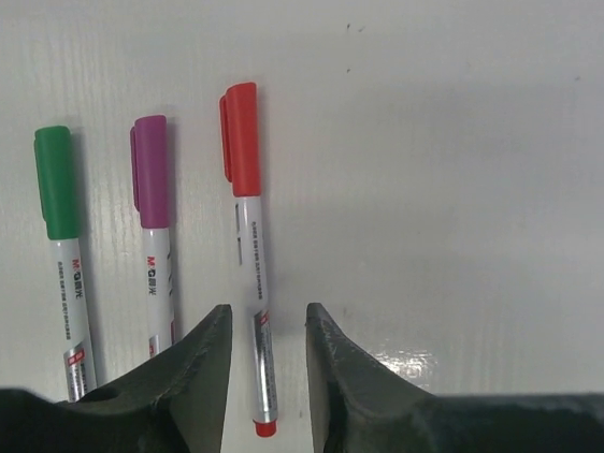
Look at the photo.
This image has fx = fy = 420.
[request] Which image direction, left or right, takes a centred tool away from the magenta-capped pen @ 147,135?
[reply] right
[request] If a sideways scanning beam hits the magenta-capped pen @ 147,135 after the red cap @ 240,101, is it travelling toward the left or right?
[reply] left
